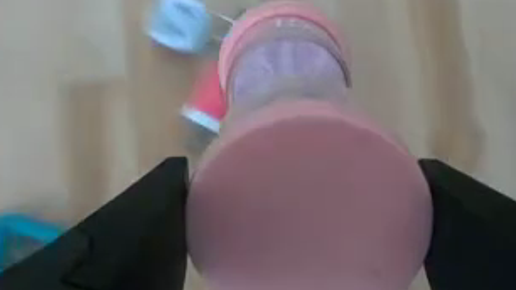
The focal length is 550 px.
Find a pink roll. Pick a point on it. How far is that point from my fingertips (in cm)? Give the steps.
Where the fingertips would meet: pixel (301, 180), depth ~ 11.0 cm
Pink roll: pixel (301, 182), depth ~ 9.4 cm
Forward = object depth - fingertip depth = 9.4 - 11.0 = -1.6 cm
Right of the fingertips ~ -0.2 cm
Down from the fingertips ~ -0.2 cm
Straight-line distance = sqrt(forward**2 + right**2 + down**2) = sqrt((-1.6)**2 + (-0.2)**2 + (-0.2)**2) = 1.6 cm
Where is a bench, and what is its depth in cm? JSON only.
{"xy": [44, 31], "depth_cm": 35.7}
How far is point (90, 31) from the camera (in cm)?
36.0
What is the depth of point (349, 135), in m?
0.09
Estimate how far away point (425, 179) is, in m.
0.09
